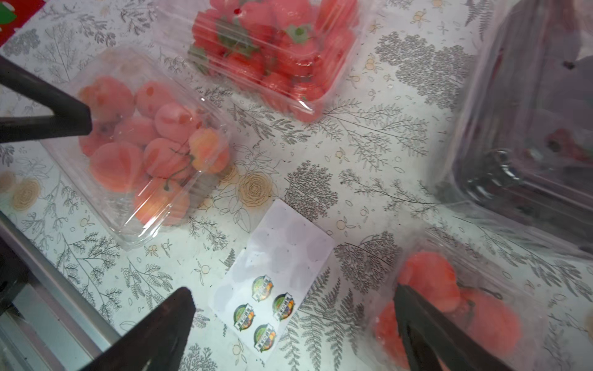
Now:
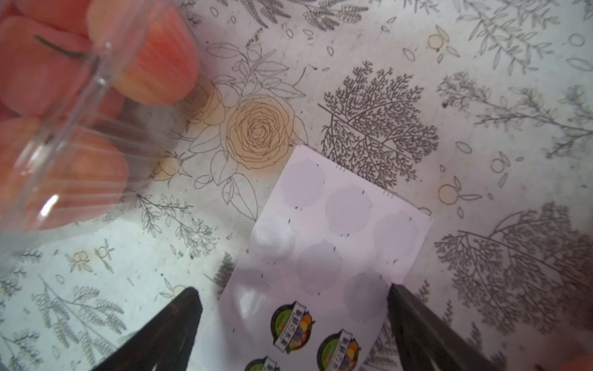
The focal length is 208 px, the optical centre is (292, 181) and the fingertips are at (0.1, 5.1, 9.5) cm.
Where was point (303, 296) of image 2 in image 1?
[270, 273]
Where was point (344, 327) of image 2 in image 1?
[288, 291]
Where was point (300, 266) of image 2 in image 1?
[270, 258]
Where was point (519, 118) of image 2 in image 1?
[373, 191]
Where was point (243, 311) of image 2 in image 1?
[238, 279]
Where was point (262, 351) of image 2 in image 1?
[246, 300]
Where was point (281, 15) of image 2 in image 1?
[270, 135]
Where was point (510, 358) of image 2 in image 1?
[365, 306]
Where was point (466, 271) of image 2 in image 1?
[347, 262]
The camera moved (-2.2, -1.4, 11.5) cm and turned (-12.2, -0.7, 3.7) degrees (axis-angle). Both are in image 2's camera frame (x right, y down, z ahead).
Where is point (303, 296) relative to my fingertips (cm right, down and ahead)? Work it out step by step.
Match in image 1: (270, 273)
Lens distortion: small, but non-square pixels can throw off triangulation
Estimated depth ≈ 10.4 cm
Right of the camera ≈ 0.5 cm
Down from the camera ≈ 5.4 cm
From the fingertips = (right, down, depth) − fingertips = (0.5, 5.4, 10.4) − (0.1, 5.1, 9.5) = (0.4, 0.3, 0.9) cm
Between the fingers? maybe
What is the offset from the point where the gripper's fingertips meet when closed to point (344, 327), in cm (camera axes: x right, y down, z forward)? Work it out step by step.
Match in image 1: (288, 291)
Lens distortion: small
Corrected for the turn = (288, 291) rotated by (12.2, 0.7, -3.7) degrees = (296, 239)
Shift in y = 239 − 327 = -88 px
Pixels from centre = 239 − 181 = 58 px
Depth = (focal length × move down − pixels from centre × move ahead) ÷ shift = (208 × (-1.4) − 58 × 11.5) ÷ (-88) = (-291.2 − 667) ÷ (-88) = -958.2 ÷ (-88) = 10.9 cm
Right of the camera ≈ 2.7 cm
Down from the camera ≈ 7.1 cm
From the fingertips = (right, down, depth) − fingertips = (2.7, 7.1, 10.9) − (0.1, 5.1, 9.5) = (2.6, 2.0, 1.4) cm
Between the fingers? no
